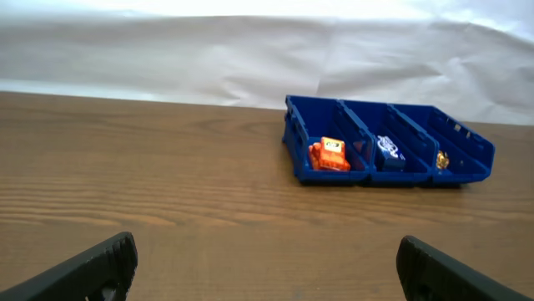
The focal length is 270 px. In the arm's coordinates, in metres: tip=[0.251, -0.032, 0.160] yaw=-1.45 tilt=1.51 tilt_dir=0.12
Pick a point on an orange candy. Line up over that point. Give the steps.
Orange candy: pixel (331, 155)
Where the gripper would land: below the picture
Gap right in the picture ≈ 0.099 m
Gap up in the picture ≈ 0.280 m
Picture right, in the arm's axes = (cos(yaw), sin(yaw)) = (cos(-1.45), sin(-1.45)) = (0.121, -0.993)
Picture up, in the arm's axes = (-sin(yaw), cos(yaw)) = (0.993, 0.121)
Move = gap right × picture right + gap up × picture up = 0.099 × (0.121, -0.993) + 0.280 × (0.993, 0.121) = (0.290, -0.064) m
Target = tip + move = (0.251, -0.032) + (0.290, -0.064) = (0.541, -0.096) m
Distance to move = √(0.290² + (-0.064)²) = 0.297 m
Already lined up (within 0.02 m)? 0.297 ≥ 0.02, so no
